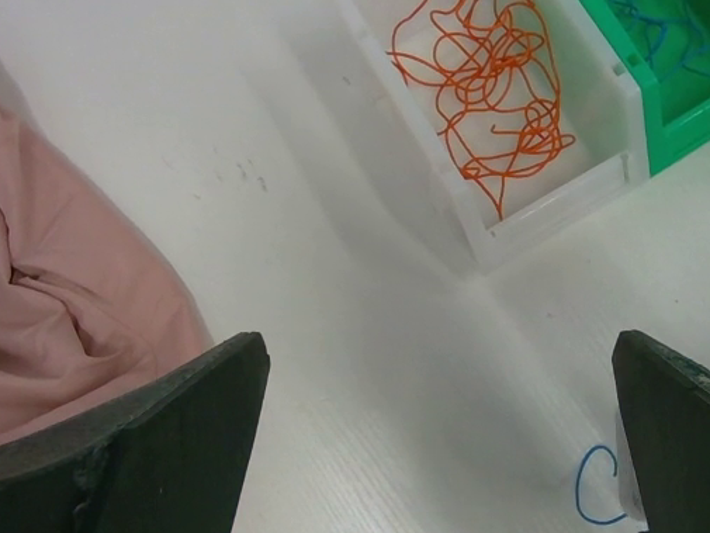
the surface at column 194, row 498 vs the surface at column 75, row 38 closest ... The surface at column 194, row 498
deeper object, the surface at column 595, row 58 vs the surface at column 302, row 47 ... The surface at column 302, row 47
depth reading for the surface at column 31, row 79 ... 439 mm
camera range to the surface at column 14, row 514 ... 68 mm
the surface at column 395, row 258 z-depth ... 389 mm
